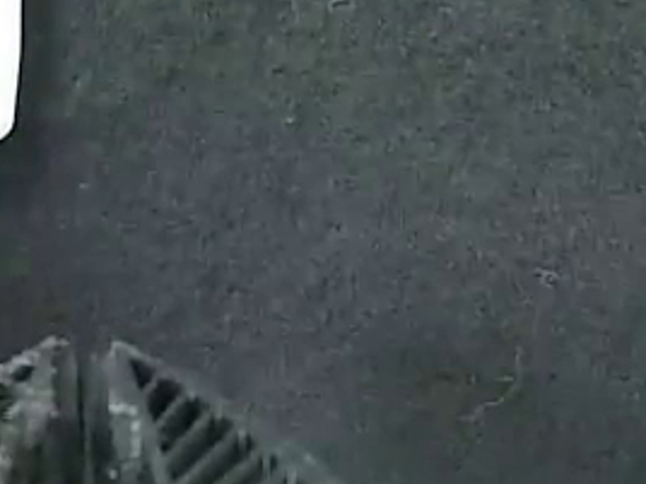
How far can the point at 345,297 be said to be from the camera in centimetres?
19.3

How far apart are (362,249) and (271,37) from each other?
0.042m

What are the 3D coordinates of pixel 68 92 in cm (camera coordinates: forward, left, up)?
(19.4, 4.6, 2.7)

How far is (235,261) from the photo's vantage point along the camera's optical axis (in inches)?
7.57

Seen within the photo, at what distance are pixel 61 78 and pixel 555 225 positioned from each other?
9.2cm

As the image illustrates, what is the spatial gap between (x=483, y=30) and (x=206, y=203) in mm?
60

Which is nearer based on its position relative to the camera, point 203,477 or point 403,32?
point 203,477

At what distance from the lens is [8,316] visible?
0.610 feet

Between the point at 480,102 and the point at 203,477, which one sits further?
the point at 480,102

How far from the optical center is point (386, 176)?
0.650 ft

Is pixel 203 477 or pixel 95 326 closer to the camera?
pixel 203 477

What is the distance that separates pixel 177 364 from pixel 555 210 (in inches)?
2.83

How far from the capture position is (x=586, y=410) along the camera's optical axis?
19.4cm

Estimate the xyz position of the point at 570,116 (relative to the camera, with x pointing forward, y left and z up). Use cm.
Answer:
(20.4, -4.4, 2.2)

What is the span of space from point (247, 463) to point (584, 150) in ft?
0.376

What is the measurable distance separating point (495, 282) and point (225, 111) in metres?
0.056

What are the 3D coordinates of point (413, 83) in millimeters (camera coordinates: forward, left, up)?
(202, -16, 29)

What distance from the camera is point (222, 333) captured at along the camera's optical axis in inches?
7.47

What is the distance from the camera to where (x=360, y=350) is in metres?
0.192

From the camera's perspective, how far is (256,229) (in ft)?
0.636

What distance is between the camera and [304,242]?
0.638 ft
